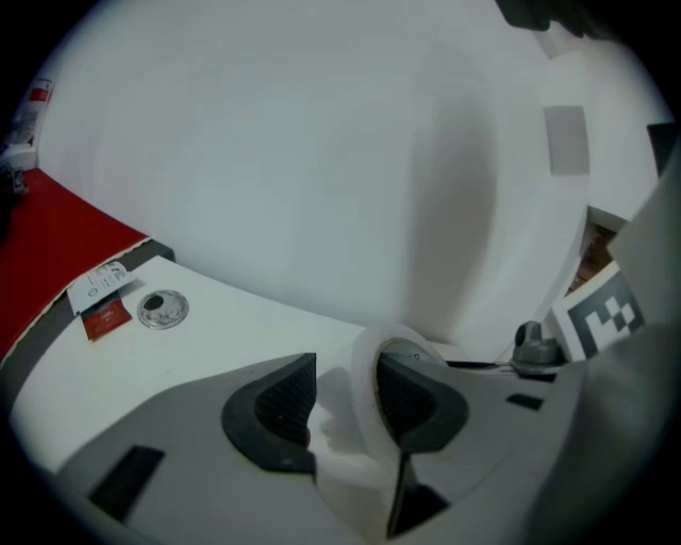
The distance between the lens and the spot at pixel (286, 246) is 264mm.
The camera sees the spot at pixel (222, 329) at a depth of 184mm.
Of the spot at pixel (336, 125) and the spot at pixel (420, 159), the one with the larger depth is the spot at pixel (420, 159).
